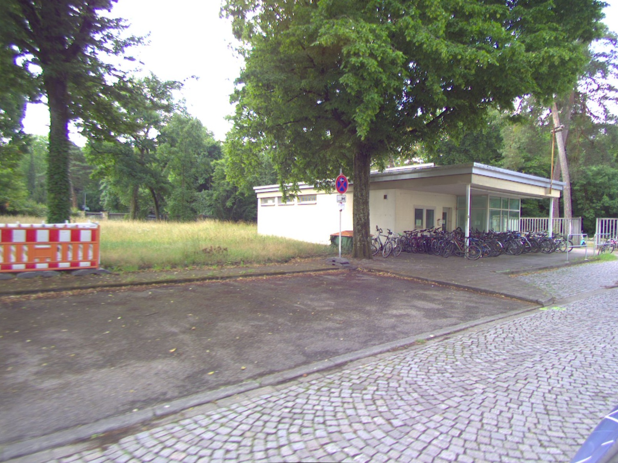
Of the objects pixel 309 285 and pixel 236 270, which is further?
pixel 236 270

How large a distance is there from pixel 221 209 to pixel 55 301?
42.9m

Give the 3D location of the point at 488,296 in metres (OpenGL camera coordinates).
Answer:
(3.97, -1.39, -8.49)

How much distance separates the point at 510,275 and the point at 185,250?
1003cm

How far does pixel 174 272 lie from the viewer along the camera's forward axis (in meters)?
9.43

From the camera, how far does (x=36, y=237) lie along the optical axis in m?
8.14

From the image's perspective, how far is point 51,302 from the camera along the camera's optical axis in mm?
6462

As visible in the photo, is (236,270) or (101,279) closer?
(101,279)

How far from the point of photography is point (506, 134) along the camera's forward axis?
35.3m

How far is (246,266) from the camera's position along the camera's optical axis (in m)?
11.1

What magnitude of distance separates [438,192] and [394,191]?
3596 millimetres

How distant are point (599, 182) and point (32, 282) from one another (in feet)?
222

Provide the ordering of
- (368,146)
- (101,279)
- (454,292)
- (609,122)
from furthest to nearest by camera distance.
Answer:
1. (609,122)
2. (368,146)
3. (454,292)
4. (101,279)

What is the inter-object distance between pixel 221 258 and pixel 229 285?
294cm

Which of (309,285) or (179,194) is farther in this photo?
(179,194)

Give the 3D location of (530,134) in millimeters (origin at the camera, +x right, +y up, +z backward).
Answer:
(20507, 8627, -35411)

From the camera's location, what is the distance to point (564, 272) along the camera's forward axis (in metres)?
13.5

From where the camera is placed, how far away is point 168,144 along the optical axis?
53.3 meters

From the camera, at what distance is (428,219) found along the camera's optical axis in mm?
21328

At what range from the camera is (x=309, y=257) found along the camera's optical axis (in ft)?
45.3

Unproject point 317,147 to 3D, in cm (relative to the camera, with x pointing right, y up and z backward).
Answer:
(45, 417, -1979)

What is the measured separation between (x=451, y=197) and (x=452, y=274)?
12.0 metres

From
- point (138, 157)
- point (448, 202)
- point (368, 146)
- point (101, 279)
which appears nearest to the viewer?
point (101, 279)
